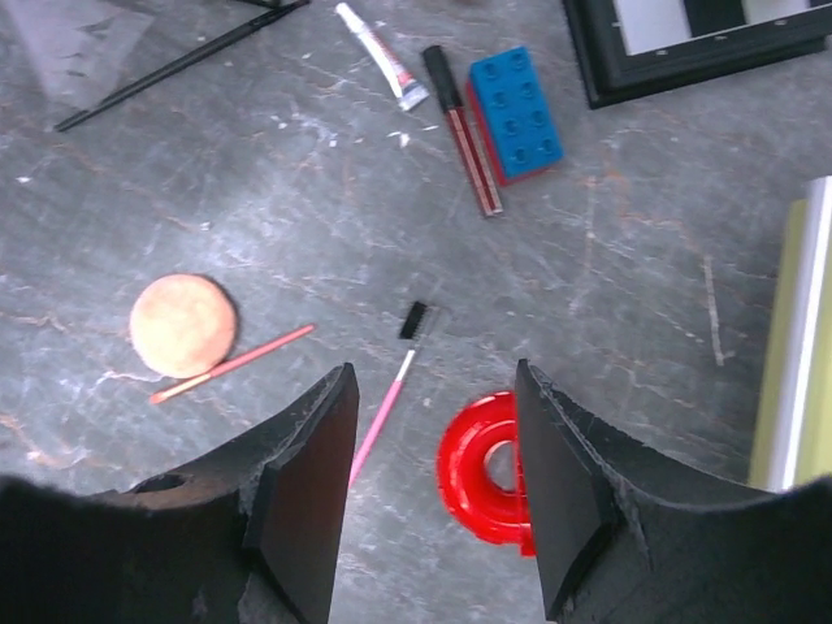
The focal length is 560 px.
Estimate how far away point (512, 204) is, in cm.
34.2
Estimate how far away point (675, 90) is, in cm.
34.6
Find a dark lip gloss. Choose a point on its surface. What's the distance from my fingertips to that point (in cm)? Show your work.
Where the fingertips would meet: pixel (435, 377), depth ≈ 15.0 cm
Dark lip gloss: pixel (434, 59), depth ≈ 32.5 cm
Forward = object depth − fingertip depth = 32.5 − 15.0 = 17.5 cm
Right of the fingertips ≈ -0.2 cm
Down from the fingertips ≈ -16.4 cm
Straight-line distance = √(forward² + right² + down²) = √(17.5² + (-0.2)² + (-16.4)²) = 24.0 cm
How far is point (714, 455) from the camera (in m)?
0.357
